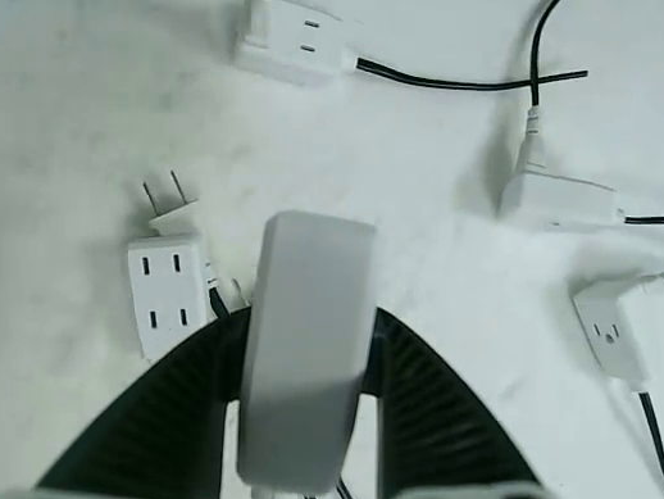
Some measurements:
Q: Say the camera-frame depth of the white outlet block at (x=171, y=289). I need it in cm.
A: 22.5 cm or so.
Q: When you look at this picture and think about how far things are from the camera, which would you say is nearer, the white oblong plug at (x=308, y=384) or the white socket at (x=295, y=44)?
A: Closer: the white oblong plug
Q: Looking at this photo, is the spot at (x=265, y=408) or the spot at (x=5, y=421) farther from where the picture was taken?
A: That's the spot at (x=5, y=421).
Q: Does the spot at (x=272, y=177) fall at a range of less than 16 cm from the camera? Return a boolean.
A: False
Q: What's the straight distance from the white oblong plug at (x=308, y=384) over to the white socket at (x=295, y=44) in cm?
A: Somewhere around 18.4 cm.
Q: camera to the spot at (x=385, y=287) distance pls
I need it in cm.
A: Maybe 27.8 cm.
